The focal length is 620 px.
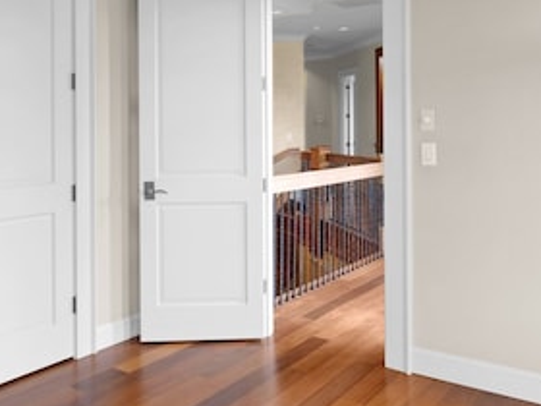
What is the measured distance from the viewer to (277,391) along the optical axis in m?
3.09

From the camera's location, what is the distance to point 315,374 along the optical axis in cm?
334

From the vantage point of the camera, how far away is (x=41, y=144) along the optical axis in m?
3.10

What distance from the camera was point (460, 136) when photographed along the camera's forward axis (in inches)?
124

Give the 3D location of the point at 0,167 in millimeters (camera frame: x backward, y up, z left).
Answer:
(-2900, 174, 1329)

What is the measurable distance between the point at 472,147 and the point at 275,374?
1.49 metres

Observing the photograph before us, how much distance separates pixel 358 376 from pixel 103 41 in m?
2.26

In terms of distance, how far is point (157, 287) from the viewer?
12.2ft

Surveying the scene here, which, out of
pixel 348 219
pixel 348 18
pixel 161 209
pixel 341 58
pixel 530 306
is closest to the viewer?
pixel 530 306

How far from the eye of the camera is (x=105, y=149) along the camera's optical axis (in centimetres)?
349

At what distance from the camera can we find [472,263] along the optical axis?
3200 millimetres

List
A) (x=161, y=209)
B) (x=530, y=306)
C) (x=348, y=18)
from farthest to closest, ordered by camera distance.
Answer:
(x=348, y=18) → (x=161, y=209) → (x=530, y=306)

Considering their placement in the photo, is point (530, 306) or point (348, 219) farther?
point (348, 219)

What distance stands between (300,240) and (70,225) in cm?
233

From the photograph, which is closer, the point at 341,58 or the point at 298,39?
the point at 298,39

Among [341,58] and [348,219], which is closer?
[348,219]

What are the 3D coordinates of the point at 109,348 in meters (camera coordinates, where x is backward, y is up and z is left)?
(-3.59, -0.84, 0.95)

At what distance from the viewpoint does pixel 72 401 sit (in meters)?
2.89

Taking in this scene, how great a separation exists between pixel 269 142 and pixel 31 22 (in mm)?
1570

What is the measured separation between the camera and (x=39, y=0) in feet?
9.85

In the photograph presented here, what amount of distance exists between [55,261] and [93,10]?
4.61 feet

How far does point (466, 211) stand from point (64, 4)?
231cm

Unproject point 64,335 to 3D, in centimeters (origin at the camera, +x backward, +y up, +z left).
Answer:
(-333, -72, 113)
